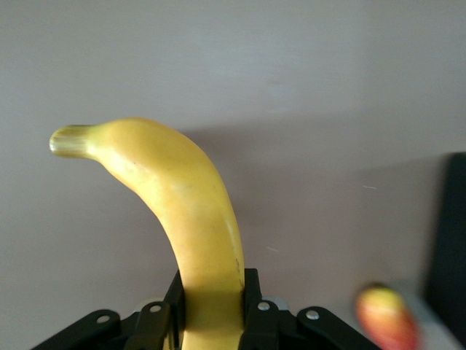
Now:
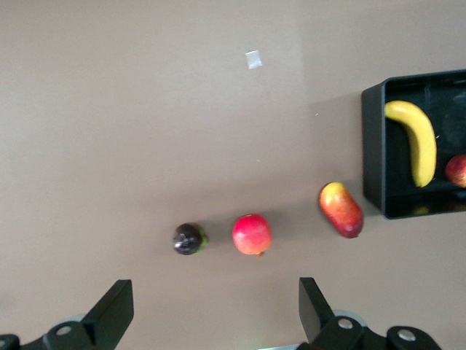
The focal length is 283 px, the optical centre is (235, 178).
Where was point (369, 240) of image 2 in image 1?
out of view
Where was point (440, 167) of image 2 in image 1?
out of view
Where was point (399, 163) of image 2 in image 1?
out of view
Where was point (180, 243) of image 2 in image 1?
out of view
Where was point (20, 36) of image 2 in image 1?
out of view
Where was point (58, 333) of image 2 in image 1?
on the gripper
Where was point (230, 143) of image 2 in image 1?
hidden
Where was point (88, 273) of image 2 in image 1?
out of view
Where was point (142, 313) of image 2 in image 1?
out of view
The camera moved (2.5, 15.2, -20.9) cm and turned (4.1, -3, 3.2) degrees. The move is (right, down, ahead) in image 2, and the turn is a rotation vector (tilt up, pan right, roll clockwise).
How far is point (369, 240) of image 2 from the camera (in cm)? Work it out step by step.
In image 1: out of view, so can't triangulate
Estimated depth ≈ 61.2 cm
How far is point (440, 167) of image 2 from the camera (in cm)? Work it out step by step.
In image 1: out of view, so can't triangulate
Estimated depth ≈ 58.2 cm
